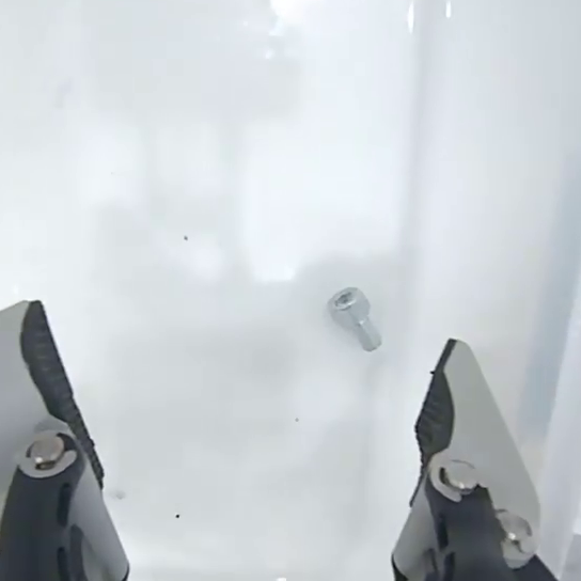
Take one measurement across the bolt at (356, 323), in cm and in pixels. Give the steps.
Actual size: about 2.4 cm
Edges: (340, 291), (370, 351)
Size in the image = sqrt((370 - 340)^2 + (351 - 291)^2) = 67 px
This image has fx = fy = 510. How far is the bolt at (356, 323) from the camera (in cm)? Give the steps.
Distance from the camera = focal length * actual size / size in the image = 510 * 2.4 / 67 = 18.3 cm
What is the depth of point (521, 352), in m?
0.180
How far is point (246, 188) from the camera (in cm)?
16.6
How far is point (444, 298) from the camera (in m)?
0.175
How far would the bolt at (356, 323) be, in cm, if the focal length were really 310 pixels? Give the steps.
Distance from the camera = focal length * actual size / size in the image = 310 * 2.4 / 67 = 11.1 cm
